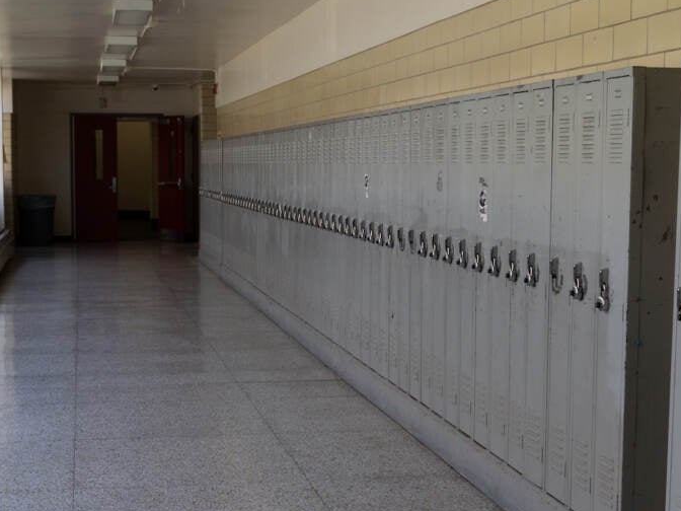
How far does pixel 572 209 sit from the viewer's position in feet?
13.1

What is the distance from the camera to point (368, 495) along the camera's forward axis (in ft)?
15.9

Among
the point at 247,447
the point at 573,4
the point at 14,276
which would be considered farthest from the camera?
the point at 14,276

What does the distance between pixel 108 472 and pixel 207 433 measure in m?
0.87

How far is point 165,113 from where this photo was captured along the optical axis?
21268mm

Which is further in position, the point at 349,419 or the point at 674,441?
the point at 349,419

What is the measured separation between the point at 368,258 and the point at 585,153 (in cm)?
310

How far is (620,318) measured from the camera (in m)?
3.69

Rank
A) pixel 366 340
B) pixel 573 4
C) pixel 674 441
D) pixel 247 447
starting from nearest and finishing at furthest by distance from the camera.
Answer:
pixel 674 441 < pixel 573 4 < pixel 247 447 < pixel 366 340

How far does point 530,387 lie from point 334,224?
3.52 meters

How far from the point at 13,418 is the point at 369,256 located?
7.54 ft

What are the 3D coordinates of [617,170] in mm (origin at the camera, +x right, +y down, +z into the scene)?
(894, -273, 3686)

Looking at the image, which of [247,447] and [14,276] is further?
[14,276]

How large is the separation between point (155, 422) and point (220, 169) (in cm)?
790

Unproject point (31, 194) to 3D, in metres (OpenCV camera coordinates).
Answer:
(-5.86, -1.17, 21.17)

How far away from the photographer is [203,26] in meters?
11.3

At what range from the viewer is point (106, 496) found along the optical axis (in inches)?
187

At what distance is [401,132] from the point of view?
6108mm

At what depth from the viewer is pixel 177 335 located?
935cm

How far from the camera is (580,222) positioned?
394cm

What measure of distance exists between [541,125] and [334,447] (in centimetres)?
217

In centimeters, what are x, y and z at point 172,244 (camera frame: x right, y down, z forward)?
(-302, -19, 2019)
